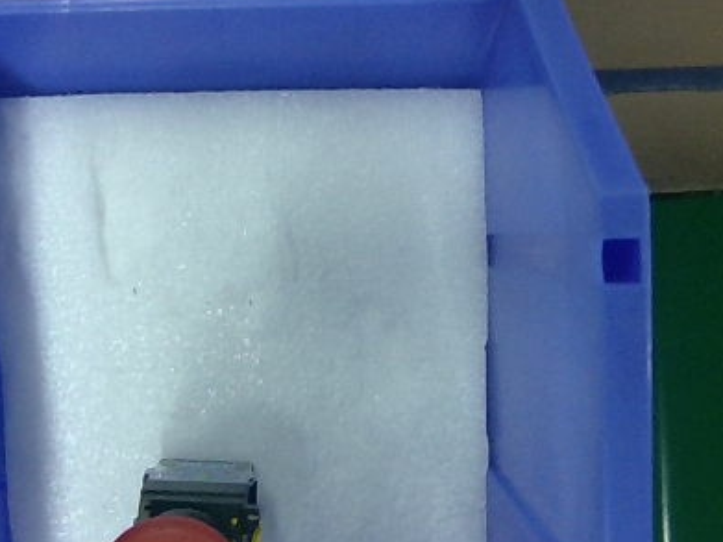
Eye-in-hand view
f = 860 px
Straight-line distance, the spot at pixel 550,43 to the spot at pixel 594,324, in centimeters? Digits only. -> 8.1
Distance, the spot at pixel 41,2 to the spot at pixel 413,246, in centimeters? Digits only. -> 14.0
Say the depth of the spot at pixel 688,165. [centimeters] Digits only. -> 33.5
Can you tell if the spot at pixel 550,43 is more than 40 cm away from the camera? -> no
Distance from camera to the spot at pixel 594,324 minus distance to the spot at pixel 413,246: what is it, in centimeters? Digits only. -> -9.8
